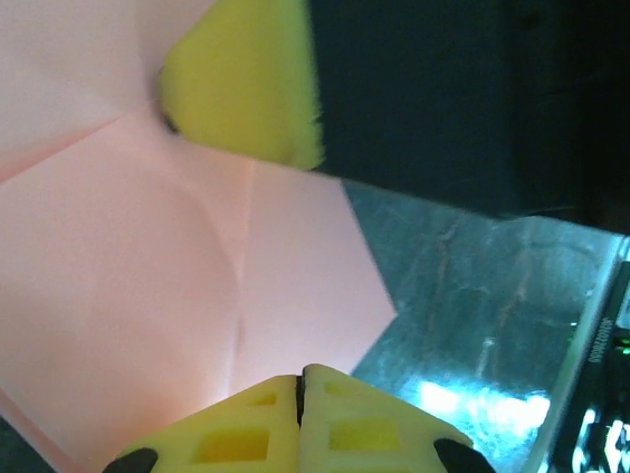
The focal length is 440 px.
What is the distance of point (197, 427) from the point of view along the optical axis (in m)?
0.069

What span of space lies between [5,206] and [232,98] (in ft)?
0.141

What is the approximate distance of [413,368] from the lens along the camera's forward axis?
160 millimetres

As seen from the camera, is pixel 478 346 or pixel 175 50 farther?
pixel 478 346

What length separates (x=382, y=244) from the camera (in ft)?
0.479

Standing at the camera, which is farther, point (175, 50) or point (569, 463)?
point (569, 463)

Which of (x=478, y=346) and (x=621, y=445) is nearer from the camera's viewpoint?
(x=478, y=346)

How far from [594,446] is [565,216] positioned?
276 millimetres

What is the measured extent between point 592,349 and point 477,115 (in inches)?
12.48

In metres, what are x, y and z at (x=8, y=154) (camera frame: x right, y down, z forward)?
(-0.053, -0.014, 0.073)

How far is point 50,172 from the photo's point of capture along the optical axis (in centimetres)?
7.8

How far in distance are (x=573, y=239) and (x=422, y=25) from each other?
269 mm

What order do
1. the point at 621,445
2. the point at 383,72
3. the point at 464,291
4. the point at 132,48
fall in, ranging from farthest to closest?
1. the point at 621,445
2. the point at 464,291
3. the point at 132,48
4. the point at 383,72

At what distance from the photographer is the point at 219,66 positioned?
7.5 cm

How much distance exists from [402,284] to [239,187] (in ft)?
0.244

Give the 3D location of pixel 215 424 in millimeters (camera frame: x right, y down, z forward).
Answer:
(-16, 30, 71)

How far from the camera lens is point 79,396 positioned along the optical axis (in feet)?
0.268

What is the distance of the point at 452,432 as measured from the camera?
67mm

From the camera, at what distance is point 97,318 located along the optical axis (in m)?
0.084

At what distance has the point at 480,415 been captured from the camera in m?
0.198

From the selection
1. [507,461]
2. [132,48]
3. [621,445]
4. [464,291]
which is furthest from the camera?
[621,445]

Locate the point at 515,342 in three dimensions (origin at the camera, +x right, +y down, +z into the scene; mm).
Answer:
(101, 53, 223)

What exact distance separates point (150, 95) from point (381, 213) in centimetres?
8.2
